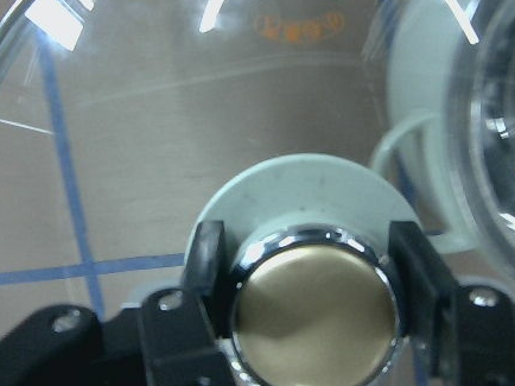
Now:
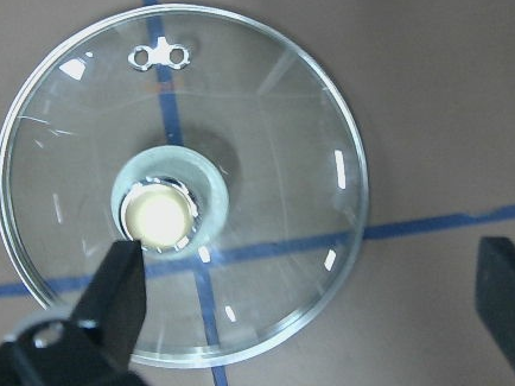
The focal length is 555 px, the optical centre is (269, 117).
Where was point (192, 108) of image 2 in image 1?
[70, 130]
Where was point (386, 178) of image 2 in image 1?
hidden
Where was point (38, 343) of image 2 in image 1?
on the gripper
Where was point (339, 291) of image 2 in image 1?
hidden
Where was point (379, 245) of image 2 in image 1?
hidden
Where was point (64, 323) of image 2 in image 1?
on the gripper
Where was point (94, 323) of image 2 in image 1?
on the gripper
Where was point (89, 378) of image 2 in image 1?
on the gripper
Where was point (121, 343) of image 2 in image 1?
on the gripper
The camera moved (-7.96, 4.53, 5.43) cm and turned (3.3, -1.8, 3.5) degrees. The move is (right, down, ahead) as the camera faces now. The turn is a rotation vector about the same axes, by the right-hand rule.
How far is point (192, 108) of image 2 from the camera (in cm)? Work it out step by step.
In image 1: (70, 130)
Lens distortion: small
Corrected for the turn = (70, 130) rotated by (-3.3, 1.8, -3.5) degrees = (91, 173)
Disparity in x = 91 - 192 = -101 px
Pixels from centre = 91 - 269 = -178 px
Depth = (focal length · move right - pixels from centre · move ahead) / disparity = (555 · (-7.96) - (-178) · 5.43) / (-101) = (-4417.8 - (-966.54)) / (-101) = -3451.26 / (-101) = 34.2 cm
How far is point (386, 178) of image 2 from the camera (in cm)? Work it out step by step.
In image 1: hidden, so can't triangulate
Estimated depth ≈ 34.3 cm
